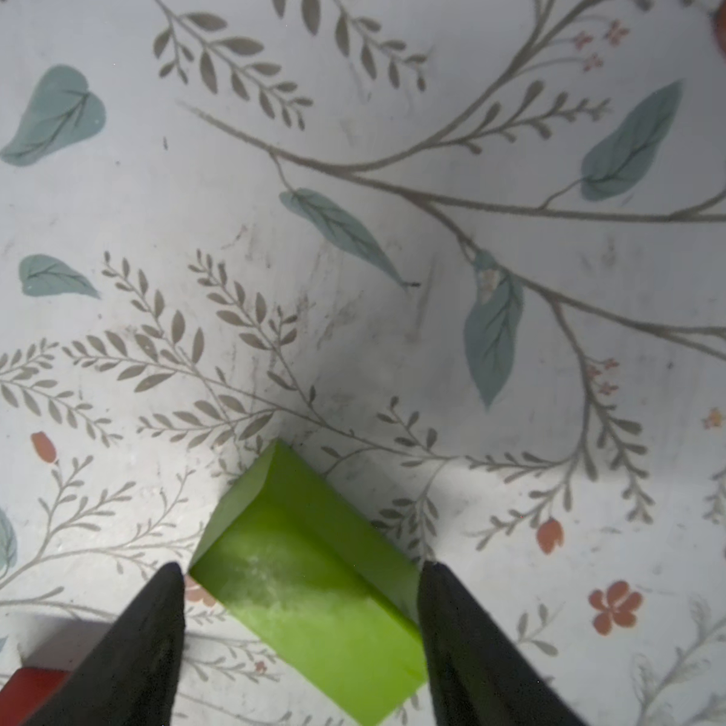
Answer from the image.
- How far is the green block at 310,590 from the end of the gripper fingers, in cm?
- 0.3 cm
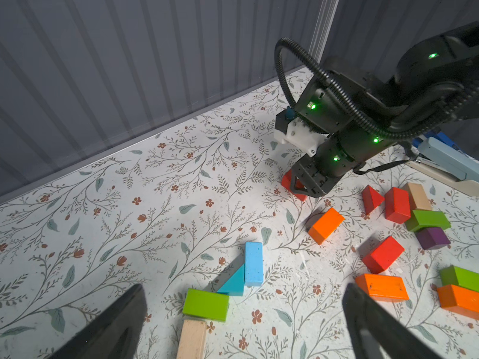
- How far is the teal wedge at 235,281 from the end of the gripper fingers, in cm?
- 21.9 cm
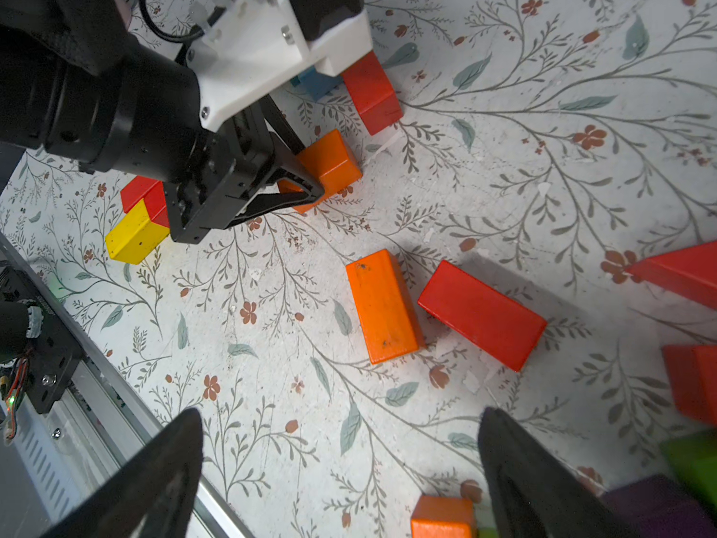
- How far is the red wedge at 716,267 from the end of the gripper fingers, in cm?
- 17.4 cm
